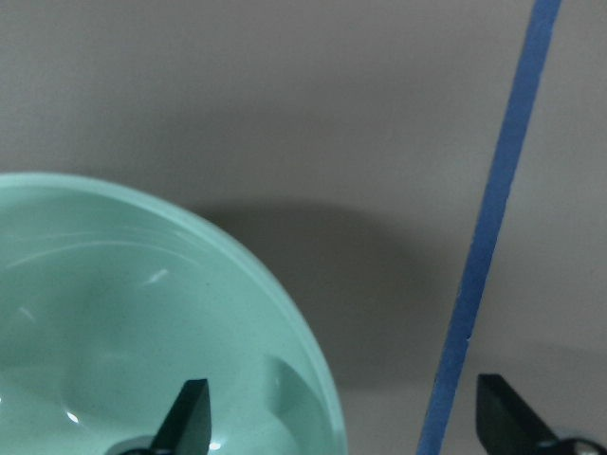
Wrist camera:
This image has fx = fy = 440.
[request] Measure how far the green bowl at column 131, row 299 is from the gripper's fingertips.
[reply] Approx. 87 millimeters.
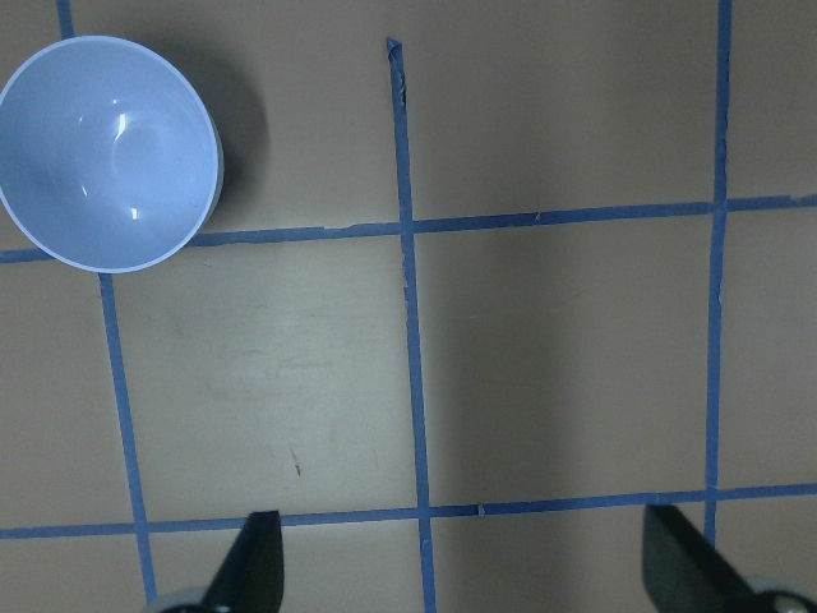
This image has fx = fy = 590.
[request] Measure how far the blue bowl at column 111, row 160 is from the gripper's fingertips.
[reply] Approx. 409 millimeters.
